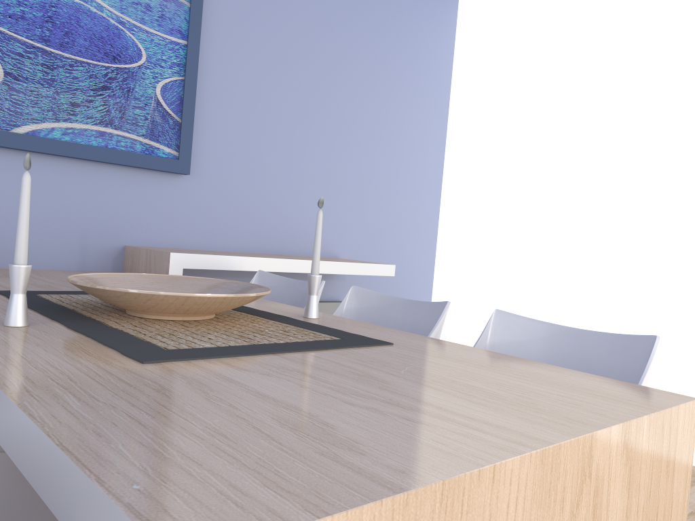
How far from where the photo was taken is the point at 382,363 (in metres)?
1.15

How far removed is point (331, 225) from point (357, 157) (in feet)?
1.49

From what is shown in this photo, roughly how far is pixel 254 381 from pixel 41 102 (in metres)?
1.99

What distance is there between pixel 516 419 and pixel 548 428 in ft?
0.15

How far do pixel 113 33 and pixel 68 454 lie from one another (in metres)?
2.40

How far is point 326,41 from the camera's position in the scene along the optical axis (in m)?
3.40

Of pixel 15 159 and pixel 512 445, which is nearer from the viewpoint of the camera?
pixel 512 445

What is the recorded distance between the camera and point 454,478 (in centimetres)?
60

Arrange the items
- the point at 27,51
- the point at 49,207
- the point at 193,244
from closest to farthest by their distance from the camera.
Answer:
the point at 27,51
the point at 49,207
the point at 193,244

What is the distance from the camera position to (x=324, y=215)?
11.4 ft

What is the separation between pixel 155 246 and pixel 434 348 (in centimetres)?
184

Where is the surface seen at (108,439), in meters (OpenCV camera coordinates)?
(-0.25, 0.19, 0.62)

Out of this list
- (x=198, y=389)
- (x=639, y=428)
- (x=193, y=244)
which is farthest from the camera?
(x=193, y=244)

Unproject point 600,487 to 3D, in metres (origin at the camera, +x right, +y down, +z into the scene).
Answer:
(0.35, 0.31, 0.83)

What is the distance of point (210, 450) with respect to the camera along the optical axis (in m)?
0.62

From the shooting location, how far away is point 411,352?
1.29m

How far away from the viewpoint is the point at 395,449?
668 millimetres

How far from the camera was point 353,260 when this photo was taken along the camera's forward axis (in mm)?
3465

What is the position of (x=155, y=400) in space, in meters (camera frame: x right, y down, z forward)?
(-0.25, 0.18, 0.78)

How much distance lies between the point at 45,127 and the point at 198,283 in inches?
46.6

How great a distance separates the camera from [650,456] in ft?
3.09
